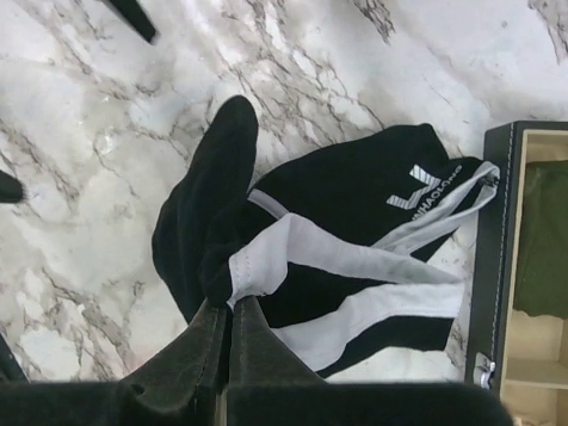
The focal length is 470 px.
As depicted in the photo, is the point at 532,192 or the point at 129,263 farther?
the point at 129,263

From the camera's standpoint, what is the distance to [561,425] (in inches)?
13.39

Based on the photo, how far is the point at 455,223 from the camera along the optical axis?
1.113 ft

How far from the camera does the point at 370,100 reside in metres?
0.35

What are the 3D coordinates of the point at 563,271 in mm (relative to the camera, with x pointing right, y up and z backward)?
(179, -38, -308)

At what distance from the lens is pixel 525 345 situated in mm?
348

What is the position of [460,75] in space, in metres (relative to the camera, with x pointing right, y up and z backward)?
(0.125, 0.098, -0.347)

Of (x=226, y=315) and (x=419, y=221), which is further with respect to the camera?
(x=419, y=221)

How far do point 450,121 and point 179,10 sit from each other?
0.21m

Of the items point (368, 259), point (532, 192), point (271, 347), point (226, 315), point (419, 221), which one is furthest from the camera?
point (419, 221)

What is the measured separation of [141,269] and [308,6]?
9.15 inches

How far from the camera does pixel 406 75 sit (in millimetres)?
348

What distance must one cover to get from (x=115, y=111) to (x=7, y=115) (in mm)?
88

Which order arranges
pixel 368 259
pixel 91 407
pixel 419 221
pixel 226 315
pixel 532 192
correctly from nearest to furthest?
pixel 91 407 → pixel 226 315 → pixel 368 259 → pixel 532 192 → pixel 419 221

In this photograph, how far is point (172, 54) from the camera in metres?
0.35

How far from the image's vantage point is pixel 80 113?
35.5cm

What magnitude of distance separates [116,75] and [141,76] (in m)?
0.02

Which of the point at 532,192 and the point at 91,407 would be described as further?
the point at 532,192

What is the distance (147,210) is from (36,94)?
12.5cm

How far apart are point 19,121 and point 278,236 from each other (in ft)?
1.00

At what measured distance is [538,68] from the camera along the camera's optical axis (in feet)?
1.14

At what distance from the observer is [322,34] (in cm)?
34.8

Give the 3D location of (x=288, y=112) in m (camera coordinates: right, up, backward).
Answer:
(0.003, 0.074, -0.351)
